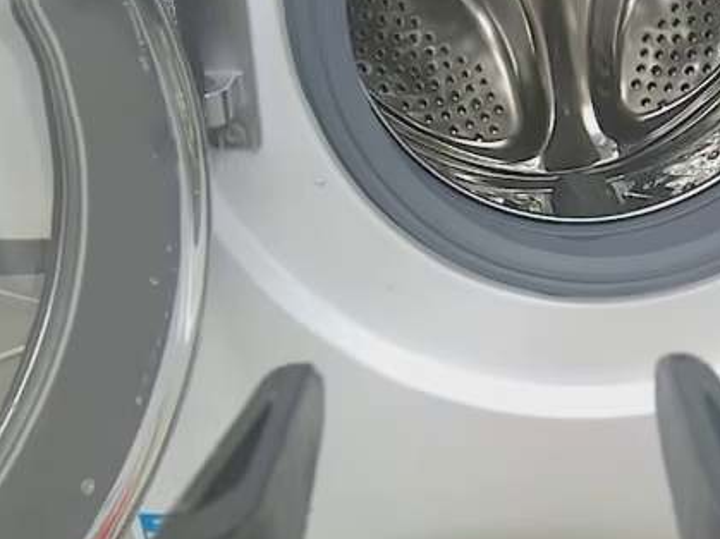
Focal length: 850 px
how about pixel 112,393, is it farther than 7.6 inches from the camera
yes
distance pixel 617,289 and pixel 213,64
Answer in a sentence.
The actual distance between pixel 617,289 and pixel 213,64 is close to 10.1 inches.
I need to know which is nearer the camera, pixel 468,50 or pixel 502,217. Answer in a sentence.
The nearer to the camera, of pixel 468,50 and pixel 502,217, is pixel 502,217.
Does pixel 88,471 sit beyond the 30 inches mark from the camera?
no
How much distance separates the camera from pixel 617,289? Answer in a sentence.
From the viewpoint of this photo, pixel 617,289 is 19.5 inches away.
What's the distance from my viewpoint to pixel 213,64? Answer in a sentence.
The camera is separated from pixel 213,64 by 17.7 inches.
